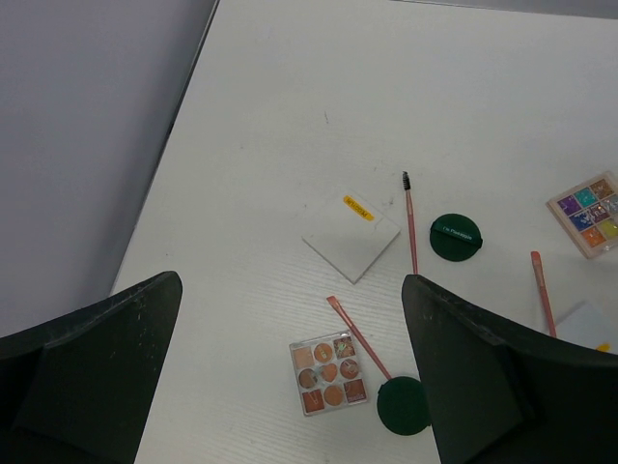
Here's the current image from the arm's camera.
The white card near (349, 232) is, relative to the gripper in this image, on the right.
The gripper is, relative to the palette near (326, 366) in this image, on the left.
